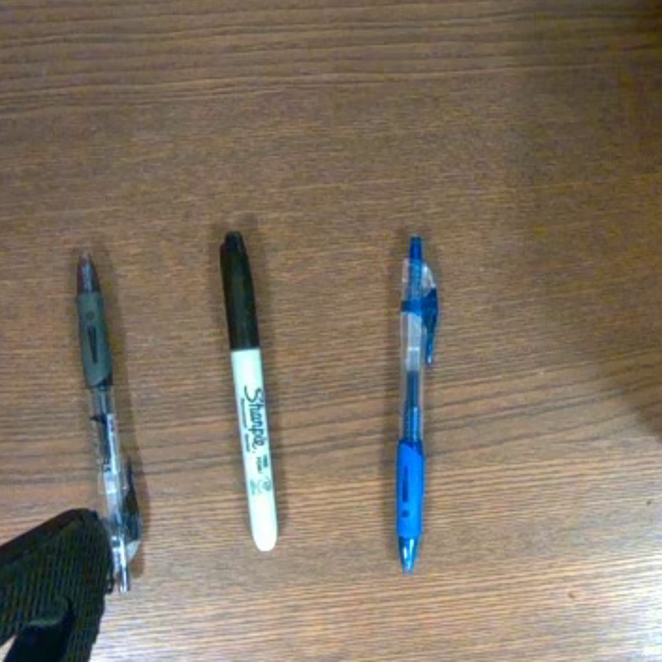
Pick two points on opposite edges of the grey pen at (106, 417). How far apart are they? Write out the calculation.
Physical span: about 14.1 cm
Opposite edges: (83, 254), (129, 576)
Apparent span = sqrt((129 - 83)^2 + (576 - 254)^2) = 325 px
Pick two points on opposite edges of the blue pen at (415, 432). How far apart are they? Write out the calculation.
Physical span: about 14.1 cm
Opposite edges: (411, 570), (421, 245)
Apparent span = sqrt((421 - 411)^2 + (570 - 245)^2) = 325 px
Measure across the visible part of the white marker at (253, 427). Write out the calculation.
Physical span: about 13.7 cm
Opposite edges: (232, 232), (267, 550)
Apparent span = sqrt((267 - 232)^2 + (550 - 232)^2) = 320 px
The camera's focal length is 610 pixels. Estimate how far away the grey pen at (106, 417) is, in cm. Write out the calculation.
Depth = focal length * physical span / apparent span = 610 * 14.1 / 325 = 26.5 cm
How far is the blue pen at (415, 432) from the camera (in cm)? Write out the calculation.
Depth = focal length * physical span / apparent span = 610 * 14.1 / 325 = 26.5 cm
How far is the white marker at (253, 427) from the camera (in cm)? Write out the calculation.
Depth = focal length * physical span / apparent span = 610 * 13.7 / 320 = 26.1 cm
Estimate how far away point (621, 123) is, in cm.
27.8
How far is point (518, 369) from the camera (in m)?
0.274
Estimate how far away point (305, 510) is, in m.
0.268
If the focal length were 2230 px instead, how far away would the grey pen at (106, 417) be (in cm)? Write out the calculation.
Depth = focal length * physical span / apparent span = 2230 * 14.1 / 325 = 96.7 cm
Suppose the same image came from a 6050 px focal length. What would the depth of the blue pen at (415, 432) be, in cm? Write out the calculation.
Depth = focal length * physical span / apparent span = 6050 * 14.1 / 325 = 262.5 cm
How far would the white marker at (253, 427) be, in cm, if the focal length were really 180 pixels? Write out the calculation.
Depth = focal length * physical span / apparent span = 180 * 13.7 / 320 = 7.7 cm
